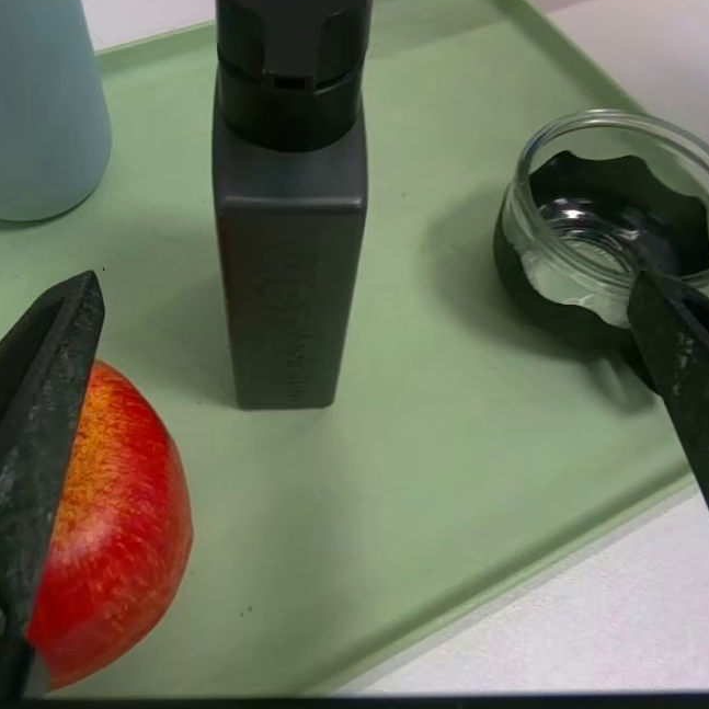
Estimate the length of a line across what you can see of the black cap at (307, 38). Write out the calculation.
Real span ≈ 3.1 cm
Edges: (218, 38), (367, 38)
Span in pixels = 367 - 218 = 149 px
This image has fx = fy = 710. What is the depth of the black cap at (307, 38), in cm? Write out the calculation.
Distance = focal length * real span / span in pixels = 710 * 3.1 / 149 = 14.8 cm
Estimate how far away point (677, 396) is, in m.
0.11
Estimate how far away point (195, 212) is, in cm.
28.3
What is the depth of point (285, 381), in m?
0.22
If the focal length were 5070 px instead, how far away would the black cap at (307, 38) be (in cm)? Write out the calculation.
Distance = focal length * real span / span in pixels = 5070 * 3.1 / 149 = 105.5 cm
